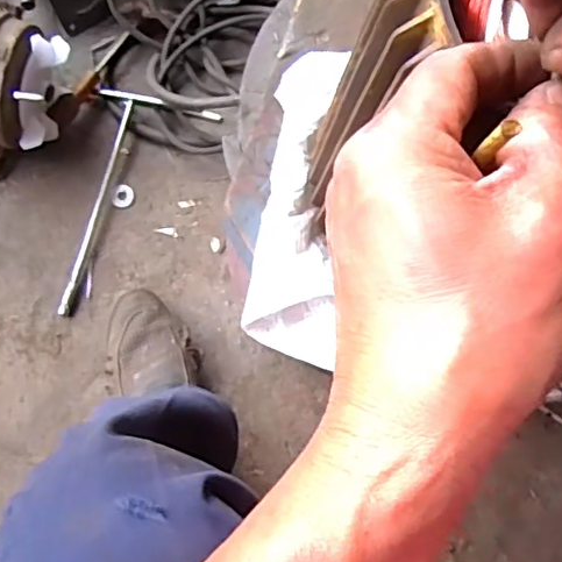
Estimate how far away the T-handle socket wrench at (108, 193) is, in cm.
77.5
